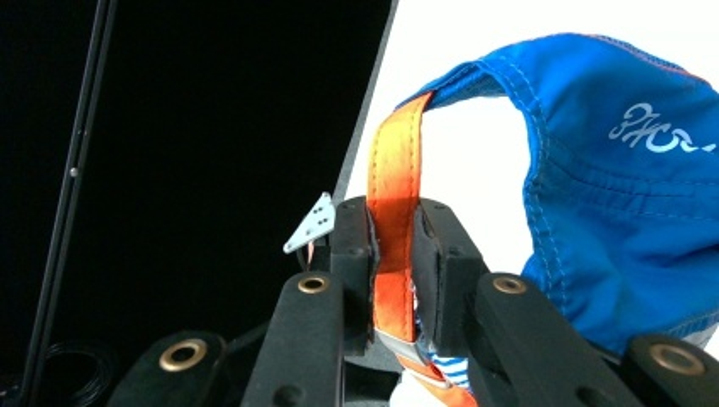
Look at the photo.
Operator: Tell me how far into the scene the point at (x=83, y=144) sits, measured from the camera. Answer in a sentence.
Robot: The camera sees the point at (x=83, y=144) at a depth of 93 cm.
Operator: Give a pixel on an orange strap, and its distance along the optical axis in cm.
Robot: (x=390, y=229), 11 cm
